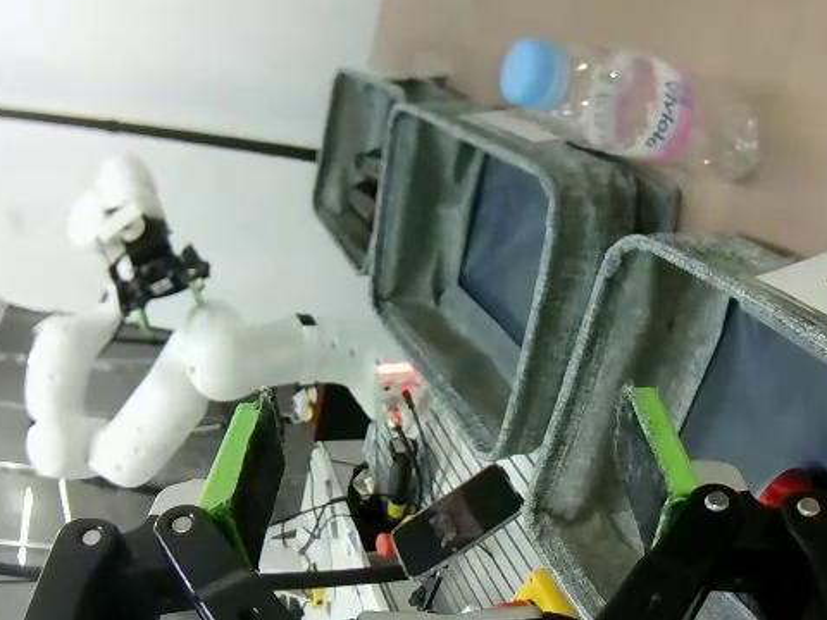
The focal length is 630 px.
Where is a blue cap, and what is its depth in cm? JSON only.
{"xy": [538, 64], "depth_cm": 27.3}
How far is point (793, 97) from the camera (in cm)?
31.9
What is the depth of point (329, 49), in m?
1.440
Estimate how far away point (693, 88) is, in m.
0.304
